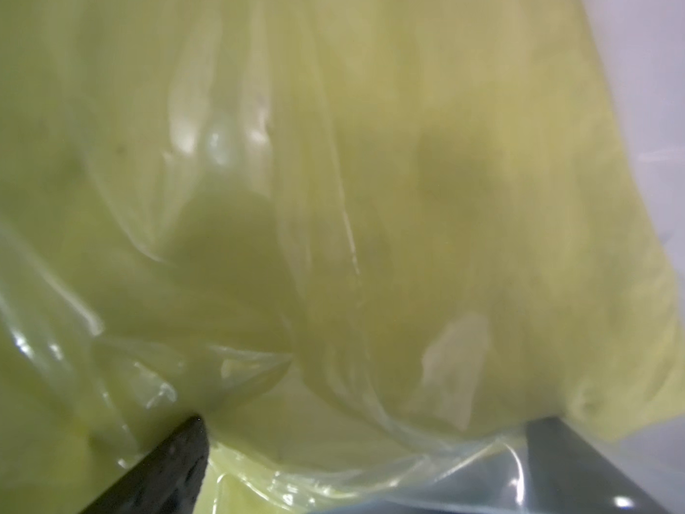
Prompt: How far is the point at [116, 496] from me, looking through this camera?
1) 72 millimeters
2) 155 millimeters
Response: 1

Prompt: Compute the norm of the vector from the point at [553, 438] to the point at [624, 31].
1) 464 millimeters
2) 214 millimeters
3) 1002 millimeters
Response: 2

Prompt: Order the point at [624, 31] and the point at [247, 481] by distance to the camera: which is closest?
1) the point at [624, 31]
2) the point at [247, 481]
Response: 2

